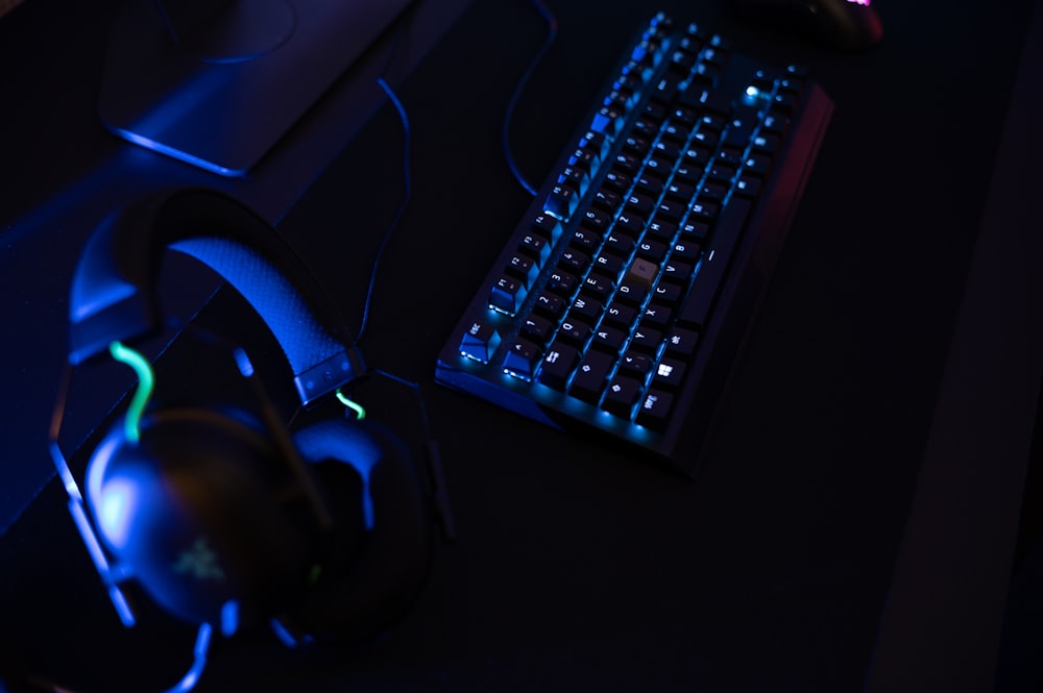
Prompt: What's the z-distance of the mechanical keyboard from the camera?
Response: 35.2 inches

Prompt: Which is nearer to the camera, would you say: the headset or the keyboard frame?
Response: the headset

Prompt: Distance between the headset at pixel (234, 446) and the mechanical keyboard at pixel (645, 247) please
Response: 13.7 inches

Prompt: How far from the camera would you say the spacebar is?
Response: 35.4 inches

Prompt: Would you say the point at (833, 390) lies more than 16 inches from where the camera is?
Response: yes

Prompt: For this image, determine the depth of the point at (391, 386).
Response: 33.7 inches

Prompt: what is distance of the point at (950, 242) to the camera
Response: 38.1 inches

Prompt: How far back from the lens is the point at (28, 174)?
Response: 36.9 inches

